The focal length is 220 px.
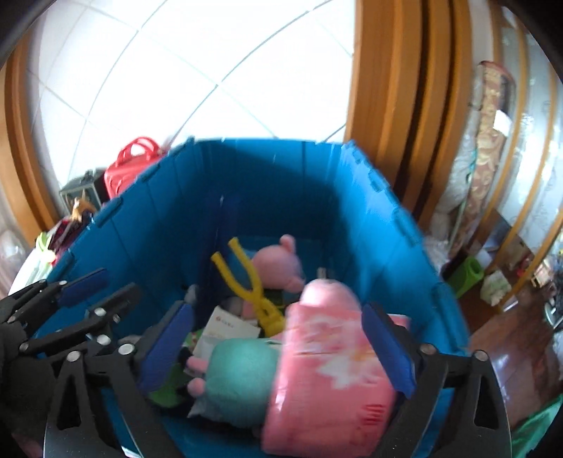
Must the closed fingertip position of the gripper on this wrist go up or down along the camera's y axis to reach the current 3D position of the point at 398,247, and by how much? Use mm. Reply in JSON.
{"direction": "up", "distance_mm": 29}

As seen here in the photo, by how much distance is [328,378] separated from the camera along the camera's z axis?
11.0cm

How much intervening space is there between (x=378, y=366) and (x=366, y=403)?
2.6 centimetres

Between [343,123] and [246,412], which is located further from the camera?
[343,123]

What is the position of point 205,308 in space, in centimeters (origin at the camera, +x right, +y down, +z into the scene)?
(-11.6, 10.9, 32.5)

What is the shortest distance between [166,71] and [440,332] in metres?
0.883

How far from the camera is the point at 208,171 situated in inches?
20.12

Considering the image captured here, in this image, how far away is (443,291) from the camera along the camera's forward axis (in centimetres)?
13.7

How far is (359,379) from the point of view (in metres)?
0.108

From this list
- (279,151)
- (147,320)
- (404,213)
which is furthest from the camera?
(279,151)

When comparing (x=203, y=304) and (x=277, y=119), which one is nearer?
(x=203, y=304)

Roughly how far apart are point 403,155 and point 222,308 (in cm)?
73.7

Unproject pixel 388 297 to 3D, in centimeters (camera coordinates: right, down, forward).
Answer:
(12.8, 6.5, 22.1)

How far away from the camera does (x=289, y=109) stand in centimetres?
63.1

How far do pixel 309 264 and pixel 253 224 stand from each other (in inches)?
7.39

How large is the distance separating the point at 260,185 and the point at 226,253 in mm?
244

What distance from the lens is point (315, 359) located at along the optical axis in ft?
0.383

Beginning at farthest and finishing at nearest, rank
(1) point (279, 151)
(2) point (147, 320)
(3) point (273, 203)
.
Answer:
(3) point (273, 203) → (1) point (279, 151) → (2) point (147, 320)

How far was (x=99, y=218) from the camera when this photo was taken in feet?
0.674

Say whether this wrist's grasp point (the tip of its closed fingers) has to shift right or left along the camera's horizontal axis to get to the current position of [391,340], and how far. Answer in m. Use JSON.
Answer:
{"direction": "right", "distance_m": 0.047}

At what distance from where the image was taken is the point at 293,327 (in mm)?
127

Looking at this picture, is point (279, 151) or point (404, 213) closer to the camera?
point (404, 213)

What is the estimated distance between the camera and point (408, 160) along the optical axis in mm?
639

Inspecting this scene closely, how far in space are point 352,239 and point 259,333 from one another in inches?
8.65

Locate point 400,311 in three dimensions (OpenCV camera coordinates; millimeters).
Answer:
(127, 72, 188)

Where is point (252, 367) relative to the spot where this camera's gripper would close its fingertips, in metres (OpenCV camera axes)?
(-0.022, 0.069, 0.029)

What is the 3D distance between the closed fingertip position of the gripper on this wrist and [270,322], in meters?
0.184
